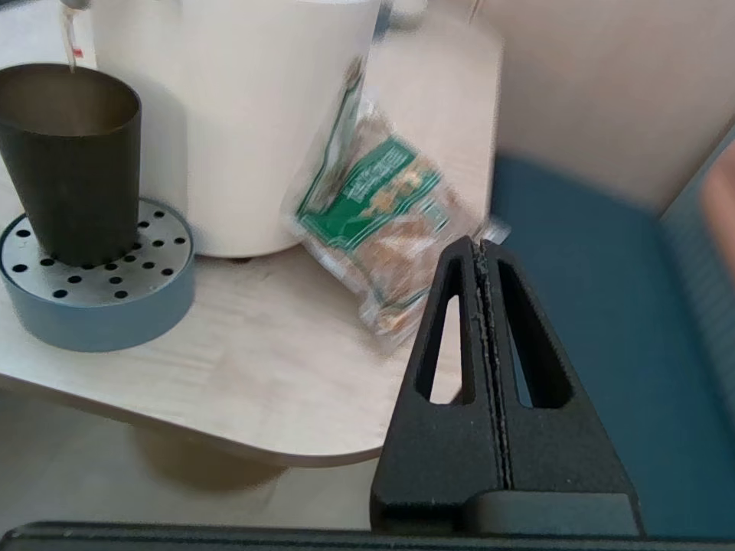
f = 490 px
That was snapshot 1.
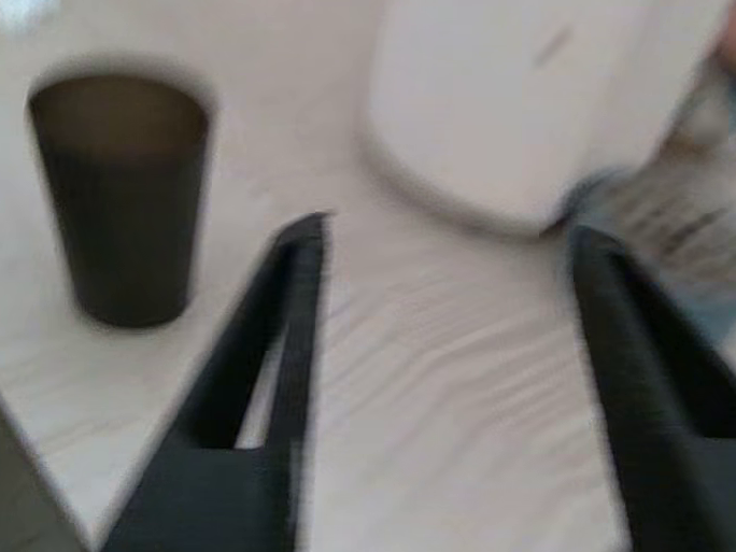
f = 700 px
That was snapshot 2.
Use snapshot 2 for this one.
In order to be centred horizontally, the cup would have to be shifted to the right.
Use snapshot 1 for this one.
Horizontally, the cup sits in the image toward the left.
